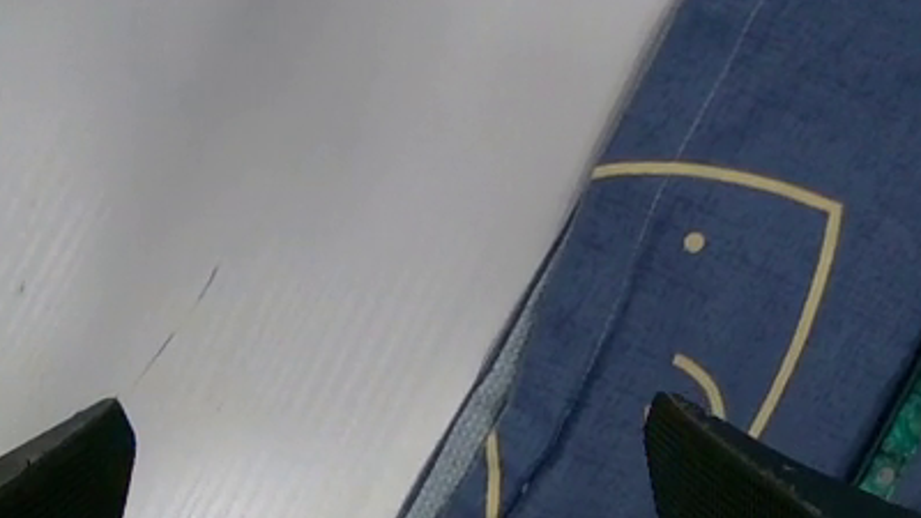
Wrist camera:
Along the gripper's pointing direction, would the cloth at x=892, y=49 lie beyond a 0.2 metres advance? no
For alignment with the cloth, is a left correction of the hand required? no
